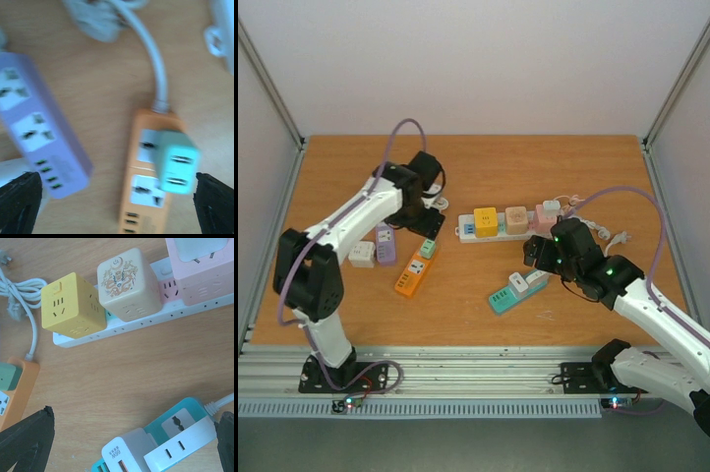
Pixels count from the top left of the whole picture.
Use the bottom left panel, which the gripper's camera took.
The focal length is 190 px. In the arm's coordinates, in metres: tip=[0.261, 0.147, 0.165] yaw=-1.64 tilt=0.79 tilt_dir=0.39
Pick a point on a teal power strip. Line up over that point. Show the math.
Teal power strip: pixel (186, 416)
Going straight down, the gripper lands at: (182, 410)
Gap right in the picture ≈ 0.004 m
Gap up in the picture ≈ -0.006 m
Picture right, in the arm's axes = (cos(yaw), sin(yaw)) = (cos(-1.64), sin(-1.64)) = (-0.069, -0.998)
Picture up, in the arm's axes = (-sin(yaw), cos(yaw)) = (0.998, -0.069)
Move = gap right × picture right + gap up × picture up = 0.004 × (-0.069, -0.998) + (-0.006) × (0.998, -0.069) = (-0.006, -0.004) m
Goal = tip + move = (0.261, 0.147) + (-0.006, -0.004) = (0.255, 0.143) m
Distance to move = √((-0.006)² + (-0.004)²) = 0.007 m
Lined up before the move (within 0.02 m)? 0.007 < 0.02, so yes
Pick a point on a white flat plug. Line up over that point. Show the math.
White flat plug: pixel (182, 450)
Going straight down, the gripper lands at: (182, 410)
Gap right in the picture ≈ 0.009 m
Gap up in the picture ≈ -0.027 m
Picture right, in the arm's axes = (cos(yaw), sin(yaw)) = (cos(-1.64), sin(-1.64)) = (-0.069, -0.998)
Picture up, in the arm's axes = (-sin(yaw), cos(yaw)) = (0.998, -0.069)
Move = gap right × picture right + gap up × picture up = 0.009 × (-0.069, -0.998) + (-0.027) × (0.998, -0.069) = (-0.028, -0.007) m
Goal = tip + move = (0.261, 0.147) + (-0.028, -0.007) = (0.233, 0.140) m
Distance to move = √((-0.028)² + (-0.007)²) = 0.029 m
Lined up before the move (within 0.02 m)? 0.029 ≥ 0.02, so no
